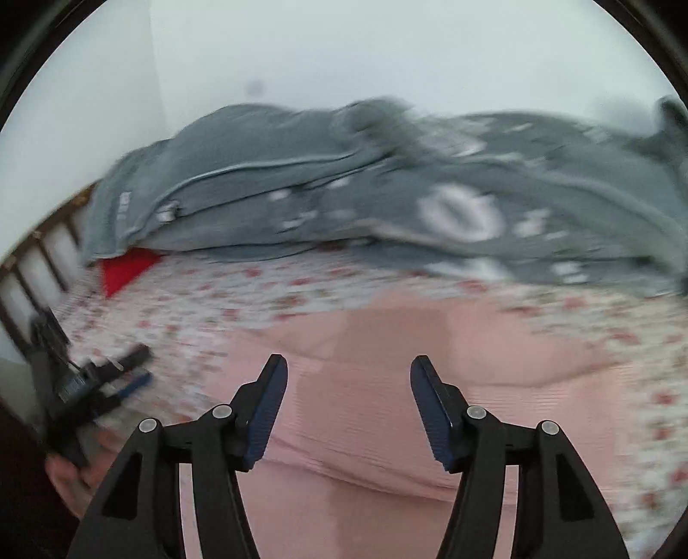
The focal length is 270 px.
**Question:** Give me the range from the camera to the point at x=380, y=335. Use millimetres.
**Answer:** ~262 millimetres

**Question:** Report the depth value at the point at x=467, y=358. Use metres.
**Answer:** ~0.218 metres

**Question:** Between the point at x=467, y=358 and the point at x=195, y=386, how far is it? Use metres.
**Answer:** ~0.284 metres

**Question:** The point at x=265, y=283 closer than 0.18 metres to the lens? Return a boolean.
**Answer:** false

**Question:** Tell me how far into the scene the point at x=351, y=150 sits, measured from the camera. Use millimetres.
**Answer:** ~353 millimetres

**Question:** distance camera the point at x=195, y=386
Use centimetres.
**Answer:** ~24.9 centimetres

